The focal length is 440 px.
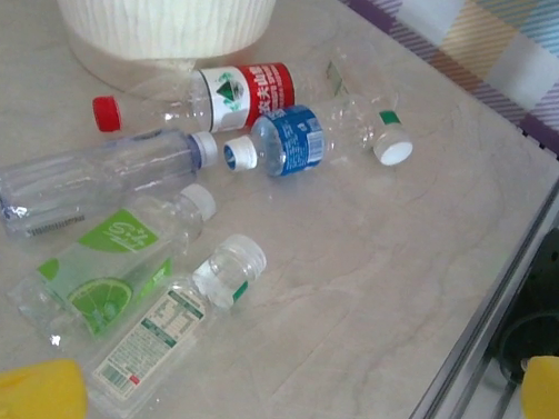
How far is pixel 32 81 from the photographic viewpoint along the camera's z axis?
454 millimetres

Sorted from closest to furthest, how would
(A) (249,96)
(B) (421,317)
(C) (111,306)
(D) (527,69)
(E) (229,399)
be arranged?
(C) (111,306) → (E) (229,399) → (B) (421,317) → (A) (249,96) → (D) (527,69)

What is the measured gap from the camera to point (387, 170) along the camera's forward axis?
496mm

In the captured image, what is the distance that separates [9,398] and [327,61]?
573 mm

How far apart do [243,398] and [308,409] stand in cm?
5.1

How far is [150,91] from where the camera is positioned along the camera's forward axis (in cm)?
46.8

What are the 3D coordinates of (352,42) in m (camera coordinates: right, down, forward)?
(0.106, -0.239, 0.625)

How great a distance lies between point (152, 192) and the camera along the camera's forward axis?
37.6cm

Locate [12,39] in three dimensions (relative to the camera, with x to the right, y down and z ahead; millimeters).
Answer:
(-287, -183, 482)

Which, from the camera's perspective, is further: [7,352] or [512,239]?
[512,239]

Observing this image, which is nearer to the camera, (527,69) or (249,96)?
(249,96)

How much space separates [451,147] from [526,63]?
0.21 m

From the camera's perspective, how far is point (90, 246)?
1.008 feet

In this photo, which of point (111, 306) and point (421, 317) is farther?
point (421, 317)

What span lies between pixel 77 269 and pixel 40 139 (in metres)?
0.18

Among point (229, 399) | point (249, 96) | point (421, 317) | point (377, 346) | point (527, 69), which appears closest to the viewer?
point (229, 399)

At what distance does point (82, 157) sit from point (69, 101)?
0.424 ft

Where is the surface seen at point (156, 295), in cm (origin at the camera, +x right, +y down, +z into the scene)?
(-8.4, 5.8, 30.0)

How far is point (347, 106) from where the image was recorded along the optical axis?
1.514ft

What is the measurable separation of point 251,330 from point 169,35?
27.6cm

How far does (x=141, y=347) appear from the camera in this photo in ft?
0.90

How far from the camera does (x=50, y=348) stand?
1.043ft

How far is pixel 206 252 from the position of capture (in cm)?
38.8
